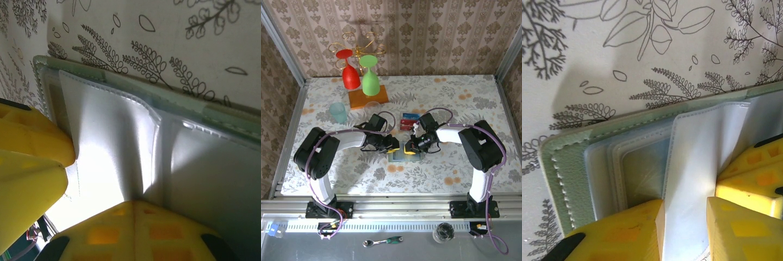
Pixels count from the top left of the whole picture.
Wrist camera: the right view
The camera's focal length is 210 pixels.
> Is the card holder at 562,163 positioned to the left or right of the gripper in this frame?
left
